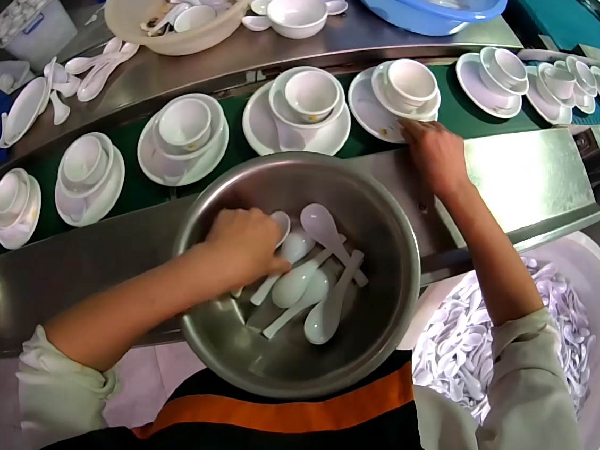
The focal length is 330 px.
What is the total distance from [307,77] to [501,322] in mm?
433

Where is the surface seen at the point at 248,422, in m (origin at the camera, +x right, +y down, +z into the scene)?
(-0.039, 0.156, 0.224)

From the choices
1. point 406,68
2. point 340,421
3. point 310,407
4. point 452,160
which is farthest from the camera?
point 406,68

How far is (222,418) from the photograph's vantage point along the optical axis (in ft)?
0.726

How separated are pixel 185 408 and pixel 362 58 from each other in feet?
1.927

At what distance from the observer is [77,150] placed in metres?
0.430

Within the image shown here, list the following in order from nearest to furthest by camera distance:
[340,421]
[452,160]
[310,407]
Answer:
[340,421]
[310,407]
[452,160]

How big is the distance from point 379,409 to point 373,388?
3.2 cm

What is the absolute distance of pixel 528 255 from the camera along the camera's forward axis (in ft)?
2.516

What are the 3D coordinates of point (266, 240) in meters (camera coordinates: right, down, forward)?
(-0.034, 0.015, 0.325)

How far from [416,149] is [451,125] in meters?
0.189

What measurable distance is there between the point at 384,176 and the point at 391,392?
0.325m

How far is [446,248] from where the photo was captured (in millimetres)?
474

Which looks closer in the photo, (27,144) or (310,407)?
(310,407)

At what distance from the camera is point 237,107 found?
0.527m

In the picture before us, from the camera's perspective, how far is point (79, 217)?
1.480 ft

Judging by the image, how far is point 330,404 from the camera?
253mm

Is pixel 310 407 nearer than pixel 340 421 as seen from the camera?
No

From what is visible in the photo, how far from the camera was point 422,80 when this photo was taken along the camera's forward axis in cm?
47.2

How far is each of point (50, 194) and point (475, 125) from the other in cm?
78.6

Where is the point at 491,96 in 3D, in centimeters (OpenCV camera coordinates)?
(36.4, -24.5, 50.9)

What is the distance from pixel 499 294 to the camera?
330 mm
